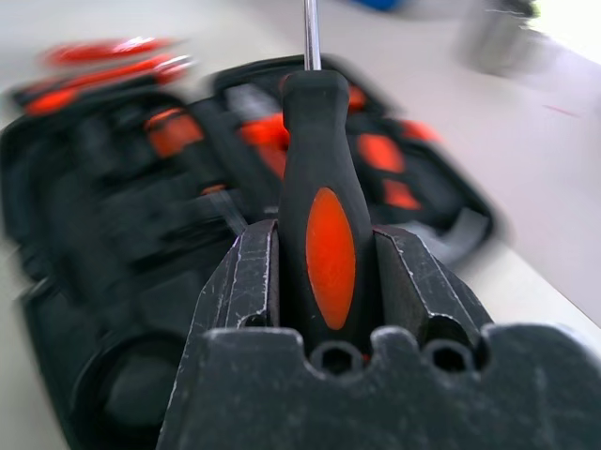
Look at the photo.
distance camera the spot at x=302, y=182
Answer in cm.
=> 8.6
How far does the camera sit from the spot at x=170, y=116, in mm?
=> 284
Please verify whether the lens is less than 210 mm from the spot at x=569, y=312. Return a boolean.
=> false
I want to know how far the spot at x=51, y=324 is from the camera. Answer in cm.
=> 18.6
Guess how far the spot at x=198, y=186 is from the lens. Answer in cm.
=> 25.1
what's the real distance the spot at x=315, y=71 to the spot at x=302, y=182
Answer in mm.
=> 33
